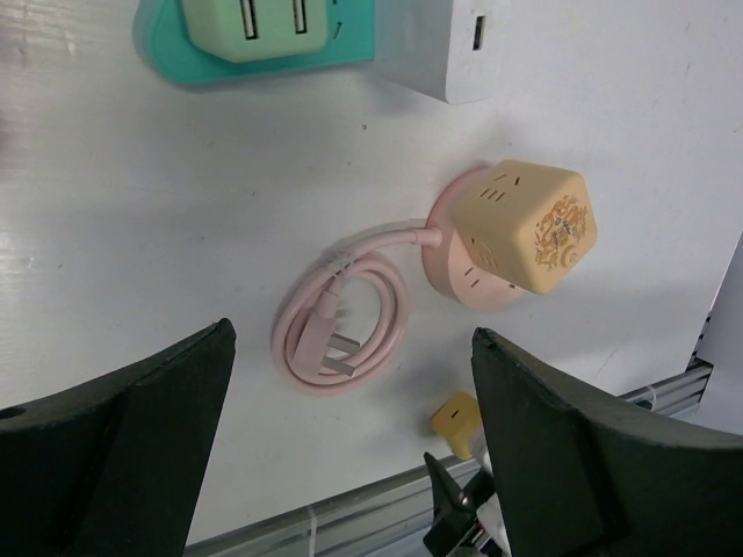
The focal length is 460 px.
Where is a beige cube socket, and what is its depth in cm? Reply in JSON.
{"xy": [525, 223], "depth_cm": 24.0}
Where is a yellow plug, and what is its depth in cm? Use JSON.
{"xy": [457, 420], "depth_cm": 38.0}
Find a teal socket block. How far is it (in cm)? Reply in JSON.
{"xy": [164, 43], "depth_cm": 17.3}
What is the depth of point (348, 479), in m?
0.36
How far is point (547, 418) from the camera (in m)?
0.09
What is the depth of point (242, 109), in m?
0.23
